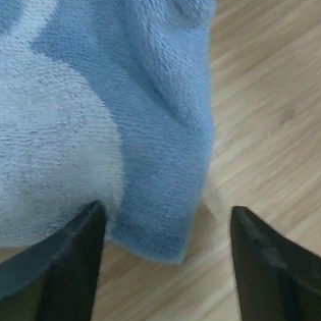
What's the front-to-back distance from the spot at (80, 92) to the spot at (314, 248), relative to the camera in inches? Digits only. 1.4
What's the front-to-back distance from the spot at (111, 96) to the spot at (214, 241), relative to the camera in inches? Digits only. 1.0
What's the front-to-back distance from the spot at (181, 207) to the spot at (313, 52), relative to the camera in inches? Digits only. 1.1
